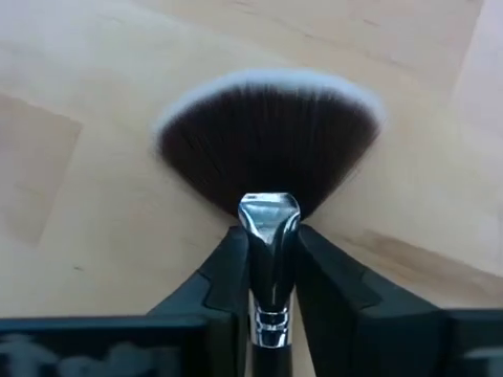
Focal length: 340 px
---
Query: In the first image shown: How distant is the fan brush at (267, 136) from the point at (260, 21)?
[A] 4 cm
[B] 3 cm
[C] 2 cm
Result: [A] 4 cm
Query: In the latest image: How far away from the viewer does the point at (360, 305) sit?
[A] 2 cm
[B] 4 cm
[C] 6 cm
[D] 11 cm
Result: [C] 6 cm
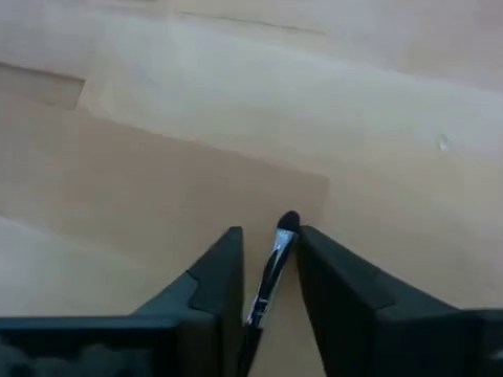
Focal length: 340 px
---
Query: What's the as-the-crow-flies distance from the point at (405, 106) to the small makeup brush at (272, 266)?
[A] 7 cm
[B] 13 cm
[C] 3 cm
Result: [A] 7 cm
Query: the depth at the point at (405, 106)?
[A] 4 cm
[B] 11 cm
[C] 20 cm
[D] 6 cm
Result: [B] 11 cm
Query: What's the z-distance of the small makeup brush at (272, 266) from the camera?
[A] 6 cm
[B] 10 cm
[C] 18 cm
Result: [B] 10 cm
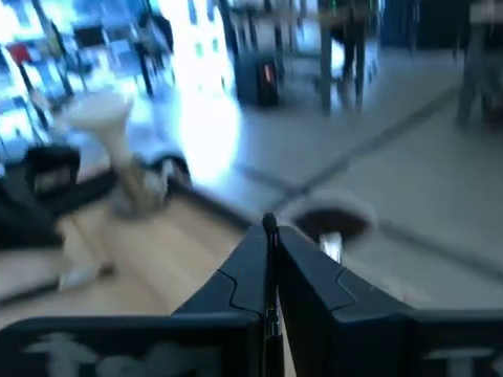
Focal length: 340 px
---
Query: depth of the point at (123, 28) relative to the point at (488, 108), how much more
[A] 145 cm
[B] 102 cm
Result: [B] 102 cm
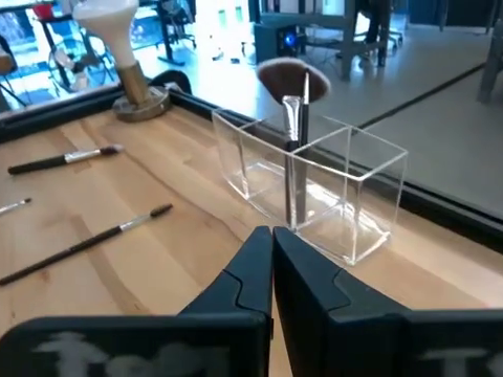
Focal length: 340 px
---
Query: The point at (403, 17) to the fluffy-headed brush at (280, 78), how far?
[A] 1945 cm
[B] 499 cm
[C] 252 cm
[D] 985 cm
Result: [B] 499 cm
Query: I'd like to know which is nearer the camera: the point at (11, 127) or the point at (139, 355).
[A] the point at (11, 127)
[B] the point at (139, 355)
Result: [B] the point at (139, 355)
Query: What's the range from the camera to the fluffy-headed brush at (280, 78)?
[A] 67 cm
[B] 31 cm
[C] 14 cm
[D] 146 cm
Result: [B] 31 cm
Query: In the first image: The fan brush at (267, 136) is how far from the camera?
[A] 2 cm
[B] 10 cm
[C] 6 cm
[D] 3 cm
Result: [B] 10 cm
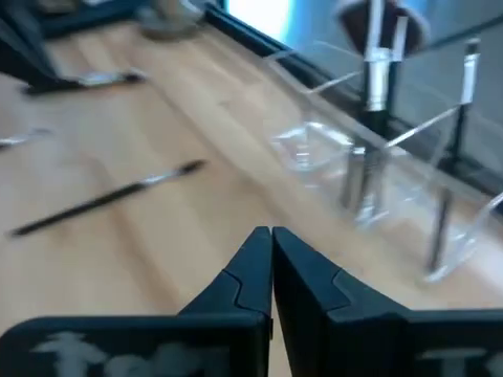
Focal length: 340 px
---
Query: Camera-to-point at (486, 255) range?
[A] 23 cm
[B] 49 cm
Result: [A] 23 cm
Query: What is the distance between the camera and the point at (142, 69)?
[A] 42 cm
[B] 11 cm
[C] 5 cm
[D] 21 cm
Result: [A] 42 cm
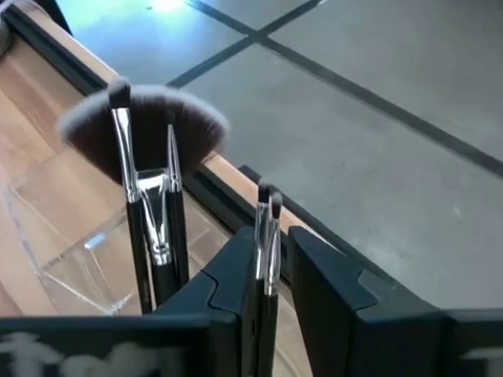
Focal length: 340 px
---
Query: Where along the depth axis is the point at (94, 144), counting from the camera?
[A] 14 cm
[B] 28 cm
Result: [A] 14 cm
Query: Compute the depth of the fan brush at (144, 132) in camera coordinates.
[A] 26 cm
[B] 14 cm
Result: [B] 14 cm
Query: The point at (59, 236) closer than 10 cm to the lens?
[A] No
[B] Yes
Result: [A] No
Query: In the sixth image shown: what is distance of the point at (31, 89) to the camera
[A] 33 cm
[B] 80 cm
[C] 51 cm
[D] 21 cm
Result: [A] 33 cm
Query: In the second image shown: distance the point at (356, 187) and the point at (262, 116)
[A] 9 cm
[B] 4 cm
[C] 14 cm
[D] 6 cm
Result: [B] 4 cm
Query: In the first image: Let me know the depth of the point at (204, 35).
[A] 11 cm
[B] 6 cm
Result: [A] 11 cm
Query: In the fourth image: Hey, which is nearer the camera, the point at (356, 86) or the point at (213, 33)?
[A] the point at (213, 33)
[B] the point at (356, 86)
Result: [B] the point at (356, 86)
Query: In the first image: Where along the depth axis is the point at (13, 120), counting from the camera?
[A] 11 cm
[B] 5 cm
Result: [A] 11 cm
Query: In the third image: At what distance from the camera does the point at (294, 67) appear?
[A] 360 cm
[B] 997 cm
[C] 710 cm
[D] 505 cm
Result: [A] 360 cm
